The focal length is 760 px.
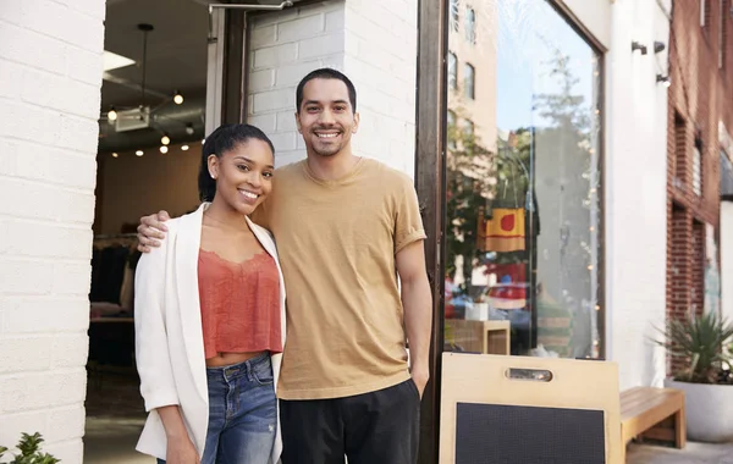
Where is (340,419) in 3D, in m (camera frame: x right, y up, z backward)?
(-0.08, -0.55, -2.22)

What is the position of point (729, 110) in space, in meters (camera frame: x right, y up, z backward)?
(6.75, 2.26, -14.12)

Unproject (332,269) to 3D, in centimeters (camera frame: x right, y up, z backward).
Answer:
(-10, -11, -225)

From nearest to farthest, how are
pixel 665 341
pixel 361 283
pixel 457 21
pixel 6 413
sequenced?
pixel 6 413, pixel 361 283, pixel 457 21, pixel 665 341

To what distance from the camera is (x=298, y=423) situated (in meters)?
2.20

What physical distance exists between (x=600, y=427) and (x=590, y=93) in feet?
13.2

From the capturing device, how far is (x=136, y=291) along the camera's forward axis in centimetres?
192

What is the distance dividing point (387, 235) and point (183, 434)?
857 mm

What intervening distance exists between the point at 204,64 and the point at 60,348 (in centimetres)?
639

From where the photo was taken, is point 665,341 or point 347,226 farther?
point 665,341

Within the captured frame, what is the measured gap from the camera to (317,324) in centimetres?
222

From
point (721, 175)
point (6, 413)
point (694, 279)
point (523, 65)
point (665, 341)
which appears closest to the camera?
point (6, 413)

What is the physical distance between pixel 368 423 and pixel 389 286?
1.37ft

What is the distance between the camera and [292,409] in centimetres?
221

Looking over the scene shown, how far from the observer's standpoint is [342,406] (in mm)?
2203

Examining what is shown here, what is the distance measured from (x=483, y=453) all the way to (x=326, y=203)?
1234 mm

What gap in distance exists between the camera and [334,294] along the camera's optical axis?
88.7 inches

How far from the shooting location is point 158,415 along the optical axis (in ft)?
6.31

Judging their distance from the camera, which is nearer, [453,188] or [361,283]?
[361,283]

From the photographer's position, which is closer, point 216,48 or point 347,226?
point 347,226

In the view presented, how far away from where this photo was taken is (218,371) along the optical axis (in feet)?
6.40

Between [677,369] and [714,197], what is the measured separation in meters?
4.71

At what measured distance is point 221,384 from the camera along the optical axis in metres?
1.95
